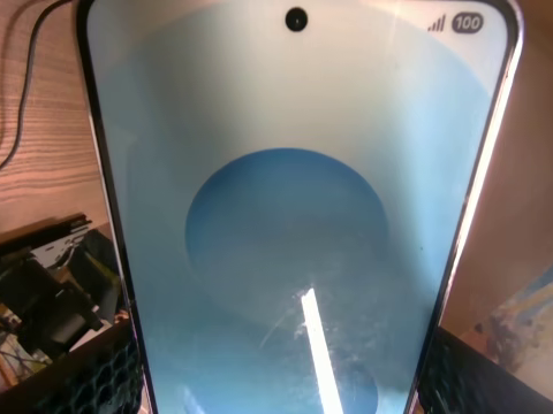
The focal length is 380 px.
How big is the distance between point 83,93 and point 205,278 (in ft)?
1.30

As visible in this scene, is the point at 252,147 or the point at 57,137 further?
the point at 57,137

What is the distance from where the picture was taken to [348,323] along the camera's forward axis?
0.09m

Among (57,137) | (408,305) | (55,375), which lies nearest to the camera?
(55,375)

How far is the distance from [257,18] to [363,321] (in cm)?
6.8

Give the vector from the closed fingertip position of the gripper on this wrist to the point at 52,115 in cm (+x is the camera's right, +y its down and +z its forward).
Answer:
(-23.3, -12.9, 29.3)

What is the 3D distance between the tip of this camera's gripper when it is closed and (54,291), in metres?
0.50

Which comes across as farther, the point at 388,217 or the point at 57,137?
the point at 57,137

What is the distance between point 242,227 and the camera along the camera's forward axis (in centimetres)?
8.1

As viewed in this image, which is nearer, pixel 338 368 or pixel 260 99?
pixel 260 99

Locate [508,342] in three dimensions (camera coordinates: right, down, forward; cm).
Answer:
(161.4, 94.1, 253.1)

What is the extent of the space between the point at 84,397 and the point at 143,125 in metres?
0.05

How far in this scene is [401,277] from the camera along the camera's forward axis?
8.3 centimetres

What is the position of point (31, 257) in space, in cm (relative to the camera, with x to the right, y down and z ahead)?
(-33.0, 6.8, 50.7)

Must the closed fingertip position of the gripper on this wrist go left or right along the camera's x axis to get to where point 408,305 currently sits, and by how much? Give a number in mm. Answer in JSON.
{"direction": "right", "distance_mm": 29}

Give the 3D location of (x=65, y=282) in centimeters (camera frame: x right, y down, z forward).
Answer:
(-28.5, 10.2, 50.8)

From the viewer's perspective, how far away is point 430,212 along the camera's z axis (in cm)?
7.7

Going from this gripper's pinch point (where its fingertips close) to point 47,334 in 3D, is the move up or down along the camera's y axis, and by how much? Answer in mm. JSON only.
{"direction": "down", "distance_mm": 119}

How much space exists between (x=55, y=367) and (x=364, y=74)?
0.08 metres

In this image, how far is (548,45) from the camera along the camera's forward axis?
0.70 metres

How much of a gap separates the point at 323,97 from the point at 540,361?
2855 millimetres

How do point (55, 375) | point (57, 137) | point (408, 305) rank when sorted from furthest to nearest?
point (57, 137), point (408, 305), point (55, 375)

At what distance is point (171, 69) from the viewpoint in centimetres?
6.8

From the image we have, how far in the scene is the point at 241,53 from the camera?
0.07m

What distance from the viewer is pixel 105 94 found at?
0.07m

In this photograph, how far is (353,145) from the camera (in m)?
0.07

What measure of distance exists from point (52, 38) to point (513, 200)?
876 millimetres
